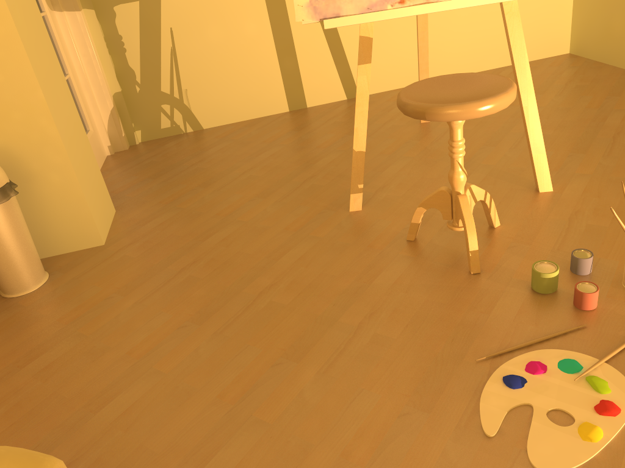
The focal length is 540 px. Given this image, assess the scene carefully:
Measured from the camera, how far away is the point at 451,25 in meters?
3.53

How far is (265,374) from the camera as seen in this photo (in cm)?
147

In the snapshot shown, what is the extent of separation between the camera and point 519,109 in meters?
2.94

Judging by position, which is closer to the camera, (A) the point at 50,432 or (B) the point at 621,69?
(A) the point at 50,432

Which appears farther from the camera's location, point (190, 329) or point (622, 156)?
point (622, 156)

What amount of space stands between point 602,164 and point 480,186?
51cm

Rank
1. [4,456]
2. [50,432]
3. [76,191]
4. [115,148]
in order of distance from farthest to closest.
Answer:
[115,148]
[76,191]
[50,432]
[4,456]

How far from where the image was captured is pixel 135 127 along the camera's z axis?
137 inches

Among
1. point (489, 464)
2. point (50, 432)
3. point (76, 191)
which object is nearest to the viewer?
point (489, 464)

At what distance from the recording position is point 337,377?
1.42 metres

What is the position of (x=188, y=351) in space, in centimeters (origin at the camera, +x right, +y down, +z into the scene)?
(-37, 35, 161)

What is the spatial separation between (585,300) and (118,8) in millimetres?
2933

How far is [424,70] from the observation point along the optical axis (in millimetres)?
2756

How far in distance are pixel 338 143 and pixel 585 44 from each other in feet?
6.34

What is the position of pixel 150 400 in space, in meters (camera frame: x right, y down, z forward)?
(-0.44, 0.45, 1.46)

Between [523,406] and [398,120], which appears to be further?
[398,120]

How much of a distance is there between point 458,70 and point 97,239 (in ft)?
8.57

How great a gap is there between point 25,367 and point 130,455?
0.59 meters

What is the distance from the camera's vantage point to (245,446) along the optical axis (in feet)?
4.18

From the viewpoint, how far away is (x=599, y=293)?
5.07 ft

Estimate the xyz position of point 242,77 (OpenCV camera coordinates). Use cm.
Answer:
(-45, -100, 346)

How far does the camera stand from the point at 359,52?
79.0 inches

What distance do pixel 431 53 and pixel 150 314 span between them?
267 cm
